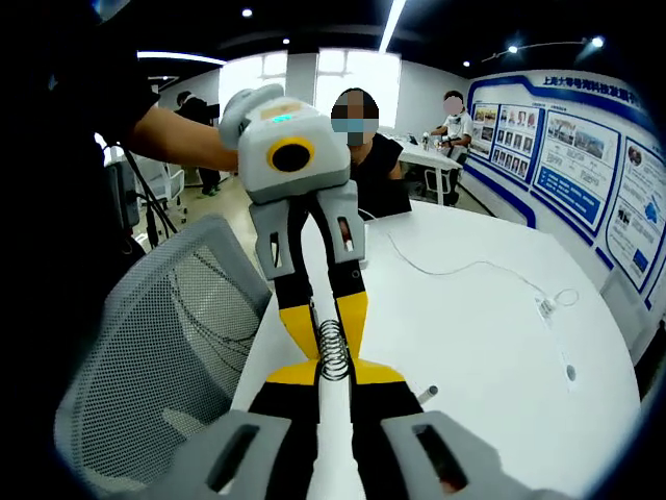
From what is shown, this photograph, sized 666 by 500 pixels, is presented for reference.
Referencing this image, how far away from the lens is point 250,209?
0.156m

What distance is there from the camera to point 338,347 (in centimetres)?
12.9

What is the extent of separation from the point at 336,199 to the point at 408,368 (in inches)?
9.35

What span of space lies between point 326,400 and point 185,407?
7.77 inches

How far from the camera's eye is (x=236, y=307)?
1.007 feet

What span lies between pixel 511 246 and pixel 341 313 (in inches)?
28.06

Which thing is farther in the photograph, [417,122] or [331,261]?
[417,122]

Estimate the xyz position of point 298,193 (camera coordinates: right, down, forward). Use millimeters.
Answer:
(-28, -47, 154)

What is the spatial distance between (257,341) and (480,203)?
13.461 feet

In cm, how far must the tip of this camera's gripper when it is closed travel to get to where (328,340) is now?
1.6

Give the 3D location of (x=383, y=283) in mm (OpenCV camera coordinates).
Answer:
(85, 48, 392)

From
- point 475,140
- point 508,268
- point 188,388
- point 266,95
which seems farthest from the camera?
point 475,140

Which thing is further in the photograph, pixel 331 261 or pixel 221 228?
pixel 221 228

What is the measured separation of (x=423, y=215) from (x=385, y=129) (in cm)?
404.9

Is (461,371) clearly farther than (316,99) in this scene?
No

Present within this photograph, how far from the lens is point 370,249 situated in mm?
478

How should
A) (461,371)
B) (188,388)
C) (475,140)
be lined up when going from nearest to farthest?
(188,388) < (461,371) < (475,140)

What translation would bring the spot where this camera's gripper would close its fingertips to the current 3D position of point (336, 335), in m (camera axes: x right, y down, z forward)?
(-0.004, -0.010, 0.012)

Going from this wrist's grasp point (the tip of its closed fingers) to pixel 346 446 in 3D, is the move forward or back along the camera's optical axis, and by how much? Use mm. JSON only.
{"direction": "forward", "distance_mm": 48}

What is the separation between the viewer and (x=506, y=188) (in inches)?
93.88

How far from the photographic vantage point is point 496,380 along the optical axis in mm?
225

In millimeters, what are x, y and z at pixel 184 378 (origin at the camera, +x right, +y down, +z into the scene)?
(-204, 162, 208)

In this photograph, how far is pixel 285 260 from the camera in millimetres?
147

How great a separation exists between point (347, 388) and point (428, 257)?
0.342 metres

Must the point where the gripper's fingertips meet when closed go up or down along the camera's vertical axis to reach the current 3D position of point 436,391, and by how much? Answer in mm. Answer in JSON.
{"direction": "down", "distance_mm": 75}

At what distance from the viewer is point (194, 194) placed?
284.9cm

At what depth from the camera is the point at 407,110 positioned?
11.484 ft
